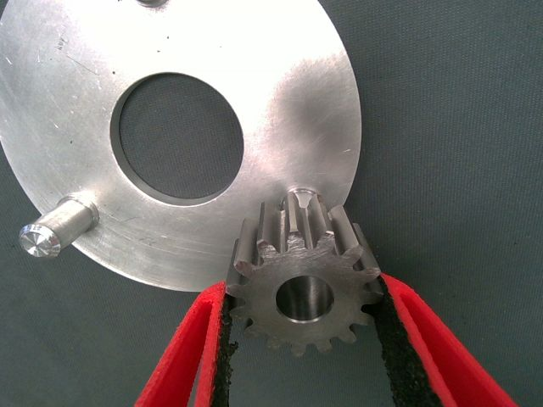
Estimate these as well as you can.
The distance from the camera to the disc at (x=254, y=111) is twelve centimetres.
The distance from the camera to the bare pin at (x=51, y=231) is eleven centimetres.
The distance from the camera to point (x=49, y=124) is twelve centimetres.
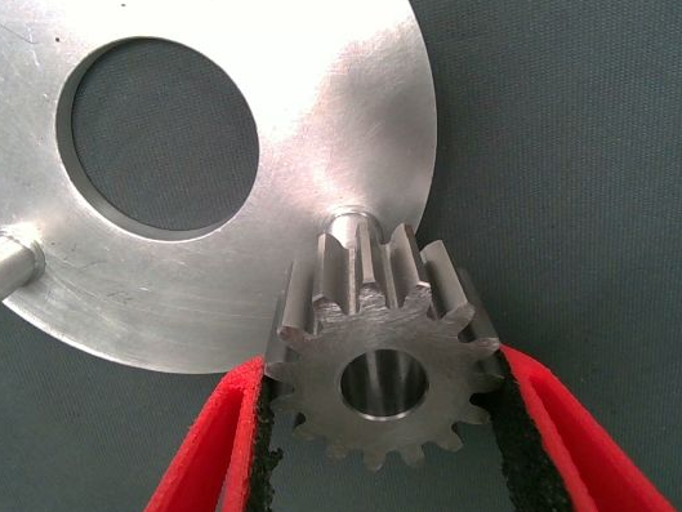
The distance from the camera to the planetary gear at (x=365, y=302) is eight centimetres.
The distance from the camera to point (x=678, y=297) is fifteen centimetres.
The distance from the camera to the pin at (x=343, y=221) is thirteen centimetres.
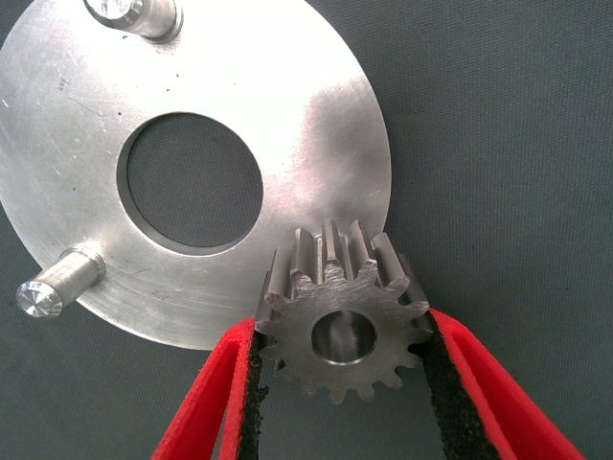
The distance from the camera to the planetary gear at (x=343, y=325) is nine centimetres.
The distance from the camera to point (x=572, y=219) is fourteen centimetres.
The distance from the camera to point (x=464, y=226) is fourteen centimetres.
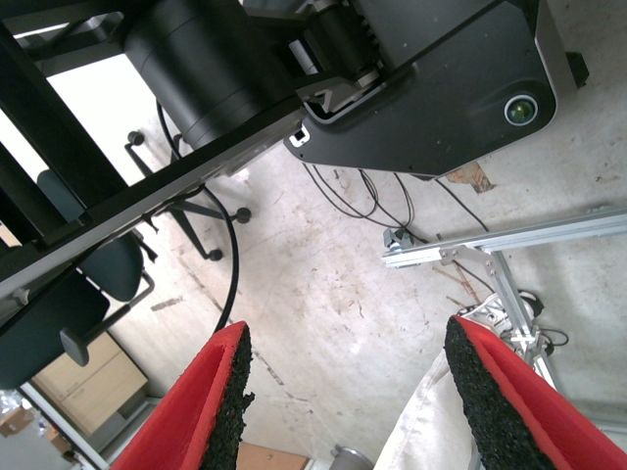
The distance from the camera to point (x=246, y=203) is one hundred sixty-six centimetres.
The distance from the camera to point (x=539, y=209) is ninety-nine centimetres.
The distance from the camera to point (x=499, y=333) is one hundred sixteen centimetres.
